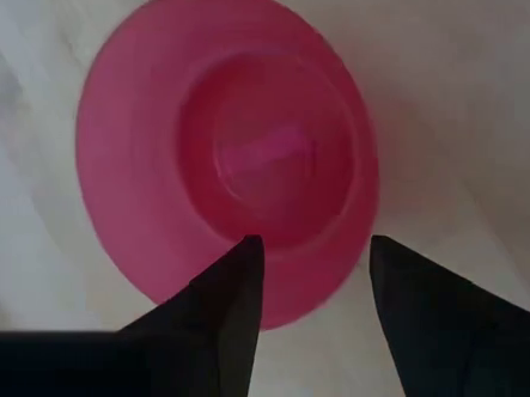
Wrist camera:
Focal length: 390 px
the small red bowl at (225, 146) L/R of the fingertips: Left.
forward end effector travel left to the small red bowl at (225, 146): 7.4 cm.
